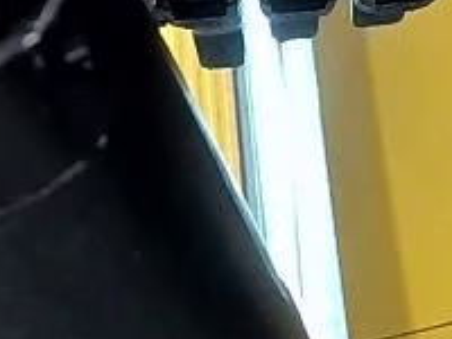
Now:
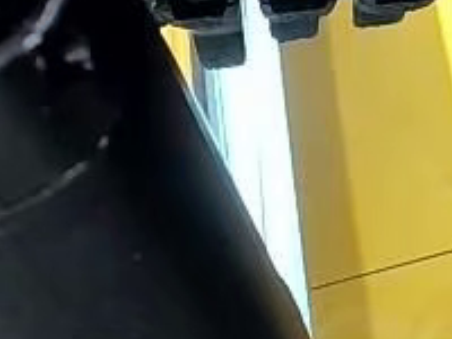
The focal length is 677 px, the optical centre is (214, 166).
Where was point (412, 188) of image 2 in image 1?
out of view
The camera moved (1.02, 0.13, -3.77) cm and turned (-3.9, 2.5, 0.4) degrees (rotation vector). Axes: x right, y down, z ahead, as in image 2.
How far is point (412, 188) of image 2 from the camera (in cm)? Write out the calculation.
In image 1: out of view, so can't triangulate
Depth ~ 78.9 cm
